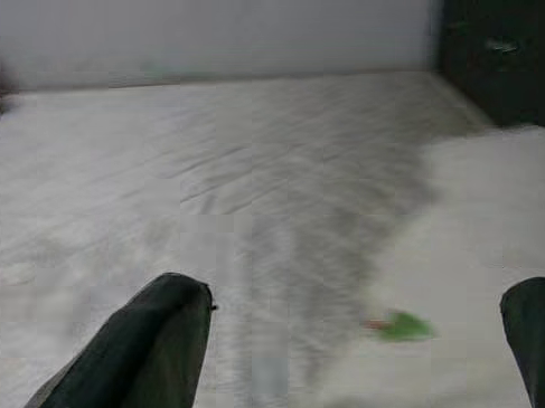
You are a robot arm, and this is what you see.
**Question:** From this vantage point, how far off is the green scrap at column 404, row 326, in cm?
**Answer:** 40.2 cm

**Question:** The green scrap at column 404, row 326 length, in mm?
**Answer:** 55 mm

